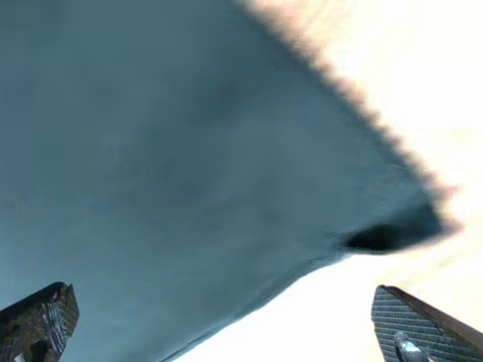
**Question:** Robot, how far are your fingertips from the black fabric at (145, 166)?
a: 13 cm
b: 7 cm
**Answer:** b

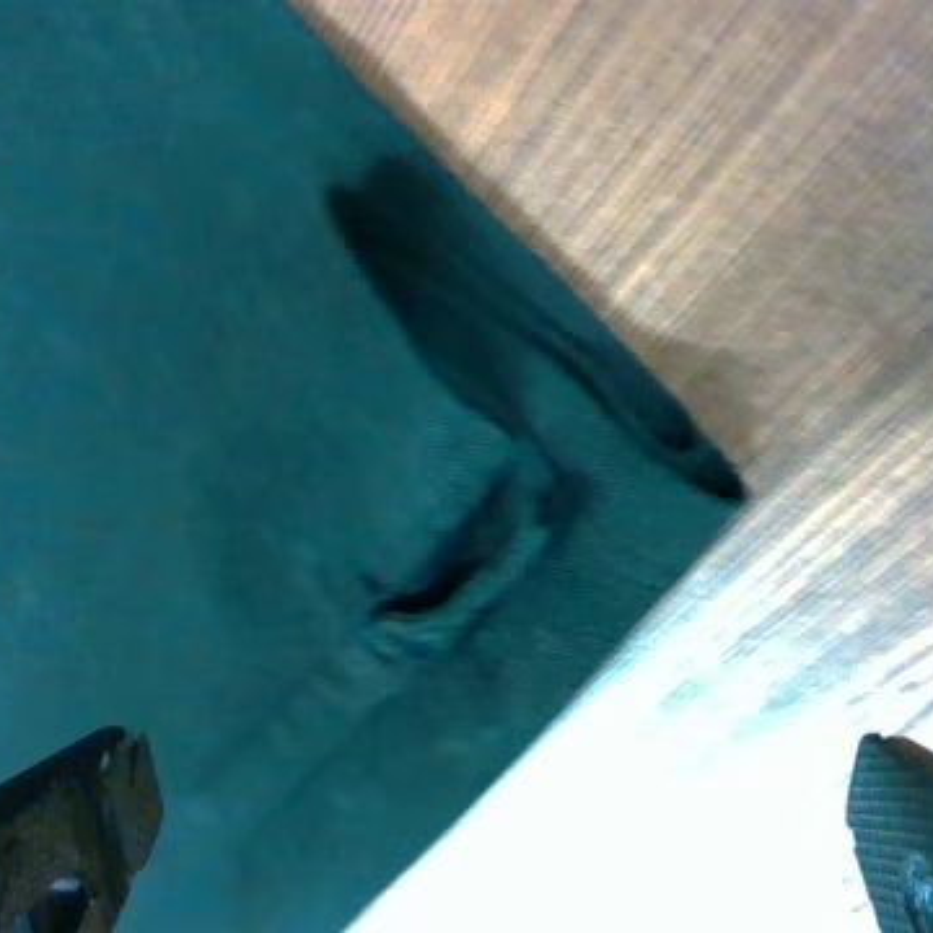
**Question:** Robot, how far are your fingertips from the dark green knit garment at (185, 454)?
a: 13 cm
b: 27 cm
**Answer:** a

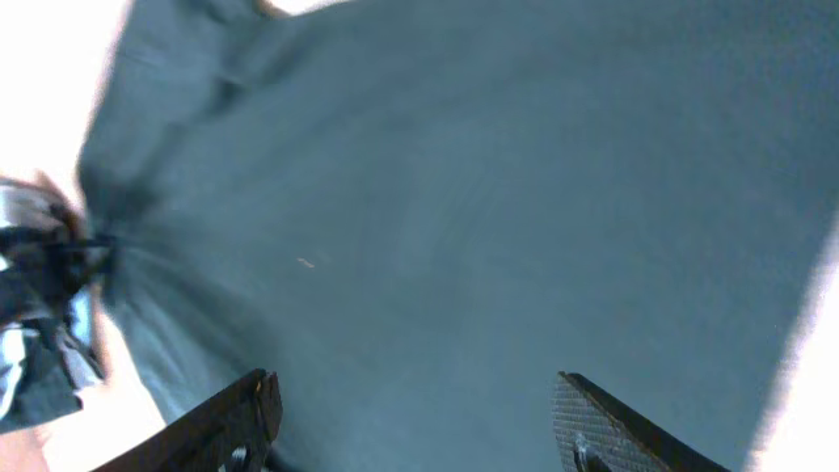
**Question:** Robot, how far are your fingertips from the black fabric at (441, 198)?
a: 18 cm
b: 32 cm
**Answer:** a

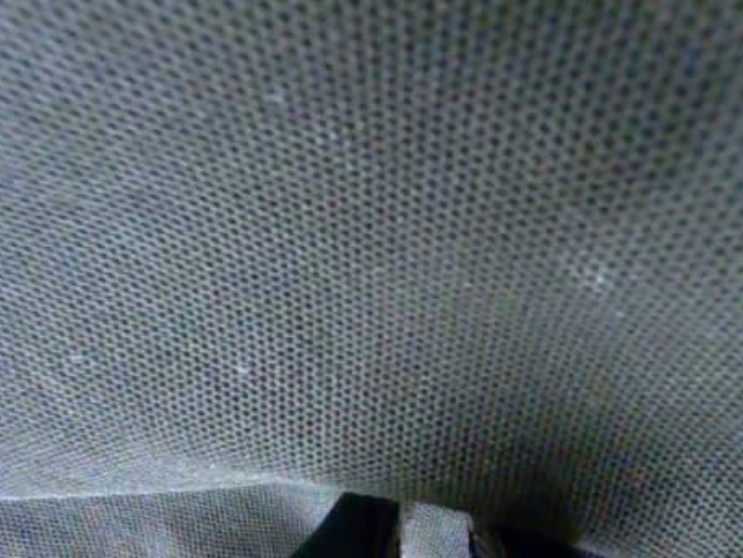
**Question:** Robot, how far are your fingertips from the fabric at (477, 244)?
a: 3 cm
b: 5 cm
c: 1 cm
d: 2 cm
**Answer:** b

